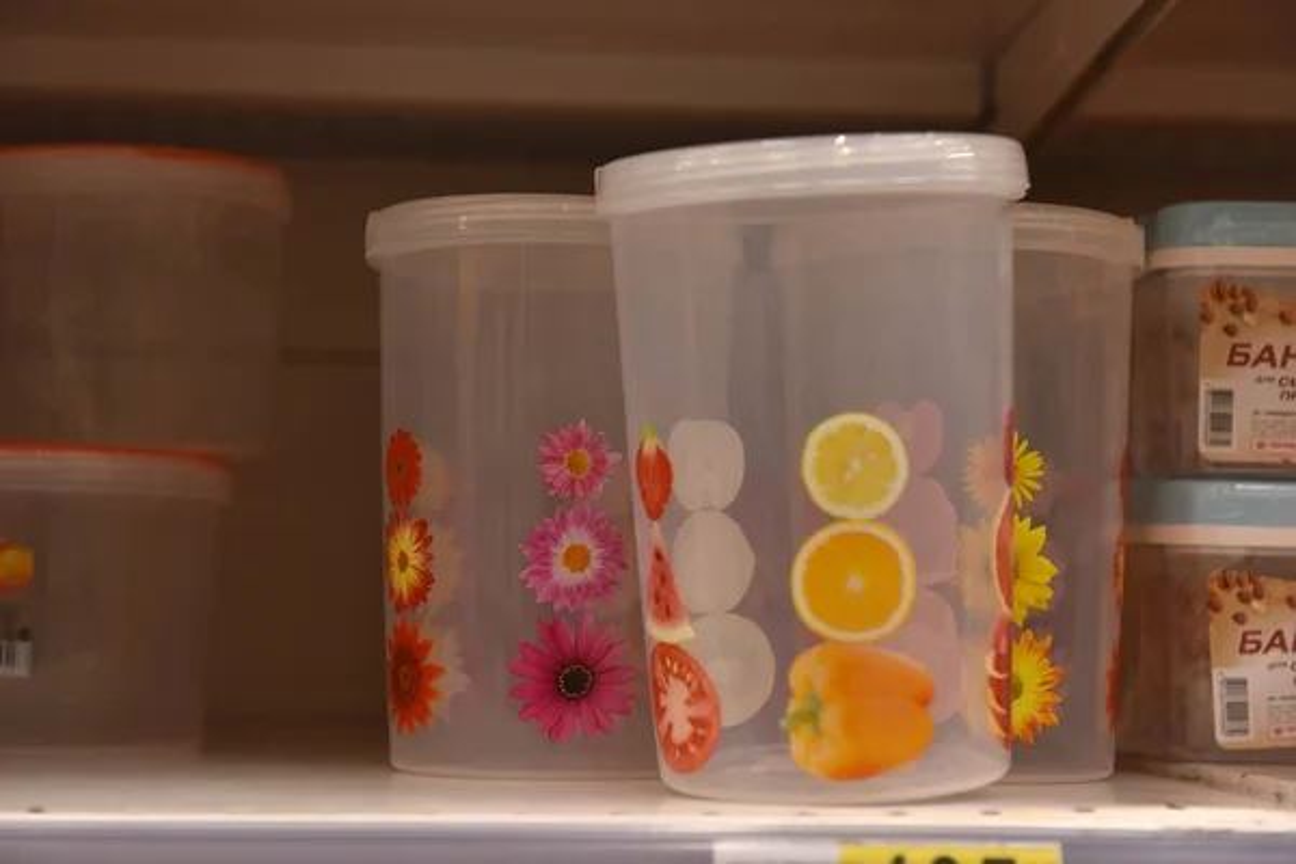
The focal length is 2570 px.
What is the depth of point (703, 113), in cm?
105.5
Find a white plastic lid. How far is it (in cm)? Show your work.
Pixel: (815, 171)
Edges: (595, 180), (1022, 158)
Apparent size = sqrt((1022 - 595)^2 + (180 - 158)^2) = 428 px
True size: about 12.9 cm
Distance = focal length * true size / apparent size = 2570 * 12.9 / 428 = 77.5 cm
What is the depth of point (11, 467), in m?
0.911
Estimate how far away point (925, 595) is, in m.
0.778
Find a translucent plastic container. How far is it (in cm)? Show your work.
Pixel: (819, 459)
Edges: (806, 141), (845, 802)
Apparent size = sqrt((845 - 806)^2 + (802 - 141)^2) = 662 px
True size: about 20.1 cm
Distance = focal length * true size / apparent size = 2570 * 20.1 / 662 = 78.0 cm
